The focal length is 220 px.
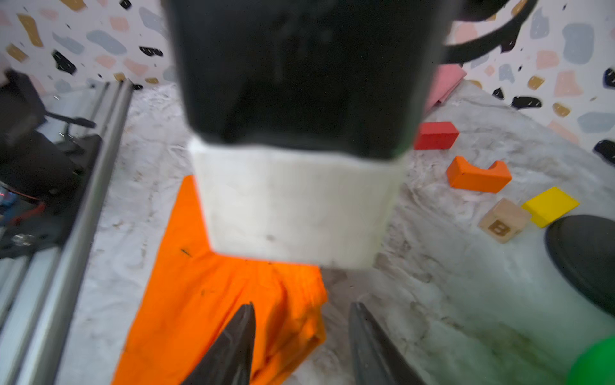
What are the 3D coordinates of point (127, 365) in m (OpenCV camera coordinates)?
(-0.148, 0.137, 0.181)

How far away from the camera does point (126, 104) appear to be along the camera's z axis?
0.444m

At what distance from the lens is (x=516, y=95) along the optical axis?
42.5cm

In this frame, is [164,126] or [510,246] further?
[164,126]

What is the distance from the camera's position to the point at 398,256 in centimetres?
23.9

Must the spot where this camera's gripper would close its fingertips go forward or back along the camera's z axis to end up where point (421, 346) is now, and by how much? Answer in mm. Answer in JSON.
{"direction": "forward", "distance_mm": 94}

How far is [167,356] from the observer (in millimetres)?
185

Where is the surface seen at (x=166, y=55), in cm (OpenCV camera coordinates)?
(-32.0, -29.5, 50.2)

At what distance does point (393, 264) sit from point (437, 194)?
122mm

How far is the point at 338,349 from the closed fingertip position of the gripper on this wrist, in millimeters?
126

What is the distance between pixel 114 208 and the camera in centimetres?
28.6

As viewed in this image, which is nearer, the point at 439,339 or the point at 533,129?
the point at 439,339

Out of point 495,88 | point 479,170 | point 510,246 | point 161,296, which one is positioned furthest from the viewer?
point 495,88

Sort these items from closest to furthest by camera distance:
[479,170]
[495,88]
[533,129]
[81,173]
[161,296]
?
[161,296] < [479,170] < [81,173] < [533,129] < [495,88]

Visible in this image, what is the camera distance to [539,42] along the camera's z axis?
377mm

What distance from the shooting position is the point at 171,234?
255 mm

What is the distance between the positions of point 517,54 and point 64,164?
0.771 meters

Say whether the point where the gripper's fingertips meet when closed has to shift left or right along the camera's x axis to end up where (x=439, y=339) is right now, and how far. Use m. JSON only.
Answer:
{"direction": "right", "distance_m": 0.121}

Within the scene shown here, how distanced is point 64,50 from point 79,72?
1.52 inches

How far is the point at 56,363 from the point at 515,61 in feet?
2.504

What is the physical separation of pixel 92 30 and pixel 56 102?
0.514ft

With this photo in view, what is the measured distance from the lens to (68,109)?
430 mm

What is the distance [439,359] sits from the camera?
184 mm

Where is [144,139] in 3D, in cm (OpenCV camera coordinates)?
(-27.5, -8.3, 37.2)

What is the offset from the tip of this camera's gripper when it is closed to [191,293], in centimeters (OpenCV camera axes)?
(-11.2, 4.5, 12.0)

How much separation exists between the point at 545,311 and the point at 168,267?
0.378m

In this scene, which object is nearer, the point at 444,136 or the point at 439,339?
the point at 439,339
